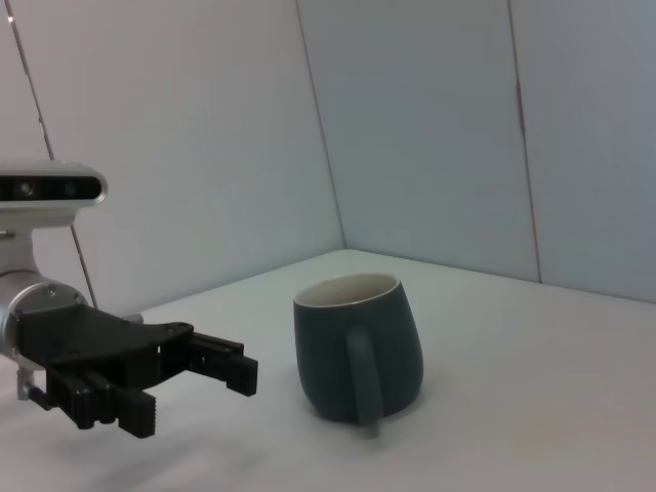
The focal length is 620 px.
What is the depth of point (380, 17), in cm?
73.8
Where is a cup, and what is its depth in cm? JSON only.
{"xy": [359, 349], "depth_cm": 40.8}
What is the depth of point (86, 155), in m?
0.787
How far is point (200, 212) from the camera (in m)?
0.863
